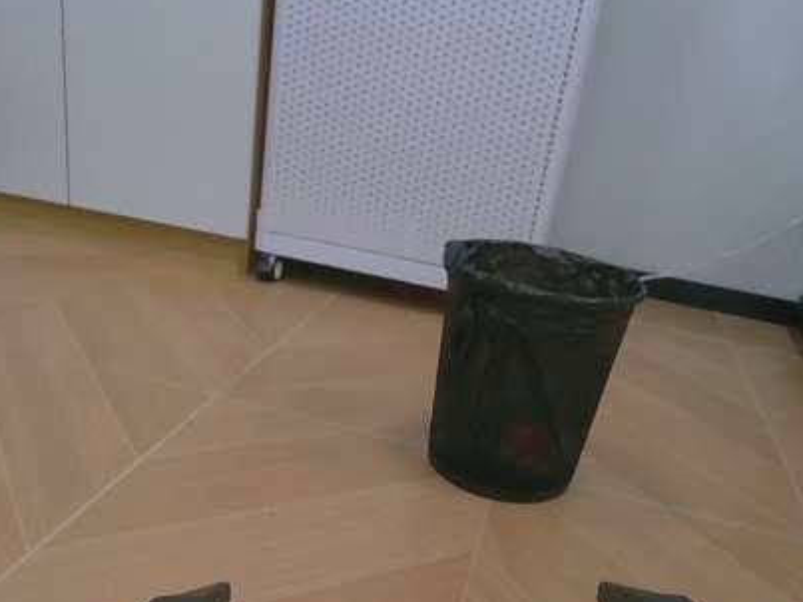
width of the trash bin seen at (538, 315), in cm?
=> 18.8 centimetres
